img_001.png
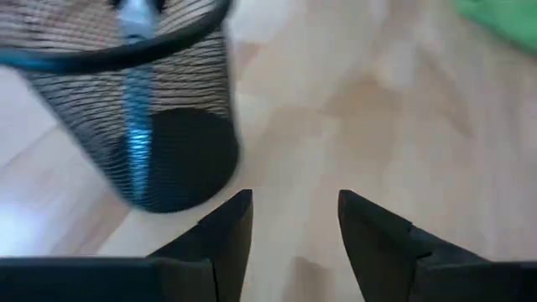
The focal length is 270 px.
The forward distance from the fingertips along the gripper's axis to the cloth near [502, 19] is eight inches.
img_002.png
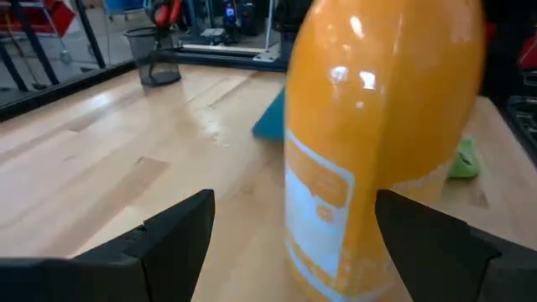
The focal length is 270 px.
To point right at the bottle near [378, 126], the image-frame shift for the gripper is up.
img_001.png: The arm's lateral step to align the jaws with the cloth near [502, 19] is eight inches right.
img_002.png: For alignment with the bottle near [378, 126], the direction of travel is right.
